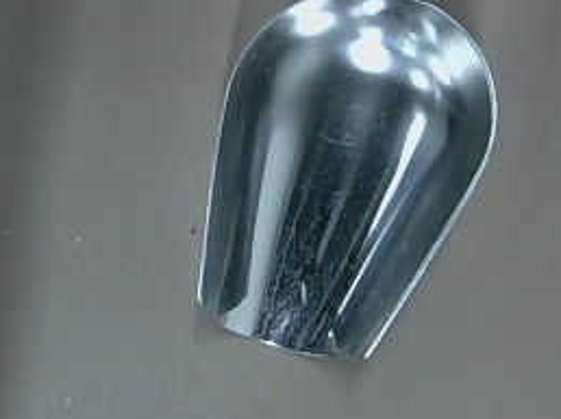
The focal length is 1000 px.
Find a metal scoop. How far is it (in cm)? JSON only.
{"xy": [355, 174], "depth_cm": 37.4}
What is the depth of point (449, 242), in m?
0.40
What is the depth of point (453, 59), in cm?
35.5
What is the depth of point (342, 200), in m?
0.38
